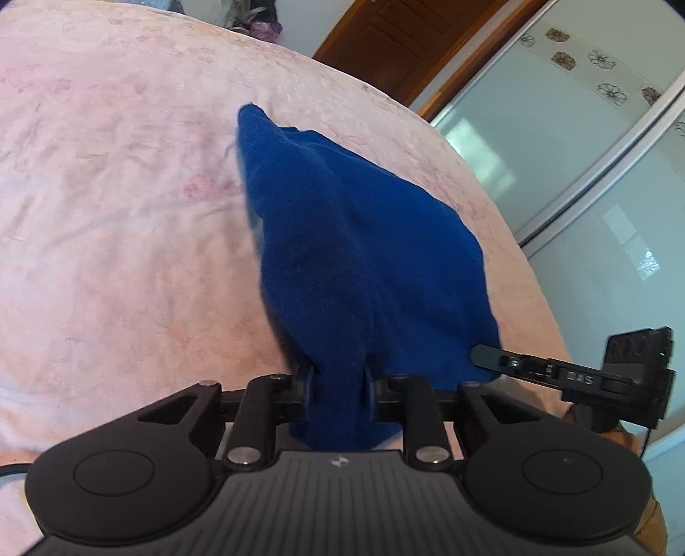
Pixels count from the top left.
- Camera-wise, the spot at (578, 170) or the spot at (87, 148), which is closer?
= spot at (87, 148)
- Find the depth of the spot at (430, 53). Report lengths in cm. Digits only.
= 196.7
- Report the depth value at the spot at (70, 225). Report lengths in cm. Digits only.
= 13.1
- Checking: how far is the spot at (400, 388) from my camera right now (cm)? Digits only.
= 10.2
